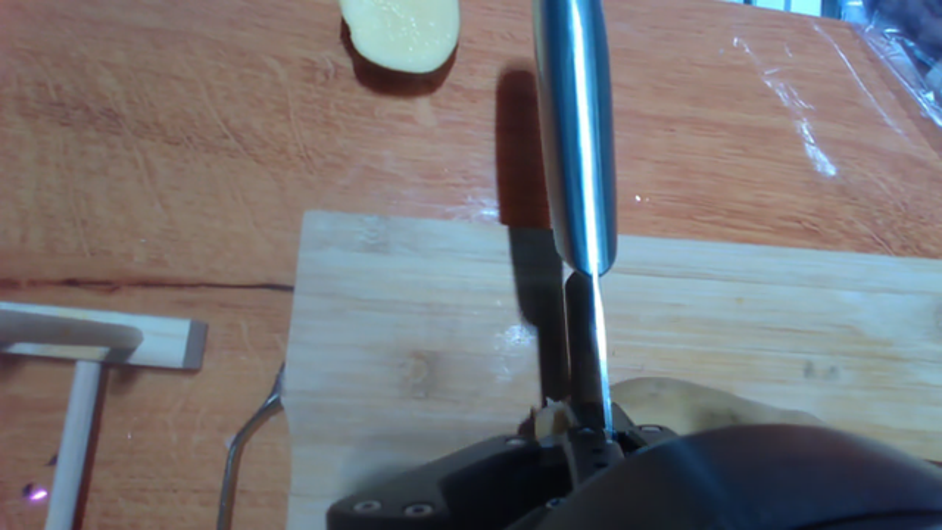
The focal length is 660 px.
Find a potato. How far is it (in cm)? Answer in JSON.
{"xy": [404, 30], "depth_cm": 28.6}
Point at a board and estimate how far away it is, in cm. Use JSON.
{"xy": [799, 329], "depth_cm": 28.1}
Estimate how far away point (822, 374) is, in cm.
27.8
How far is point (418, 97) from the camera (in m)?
0.304
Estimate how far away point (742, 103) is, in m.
0.314
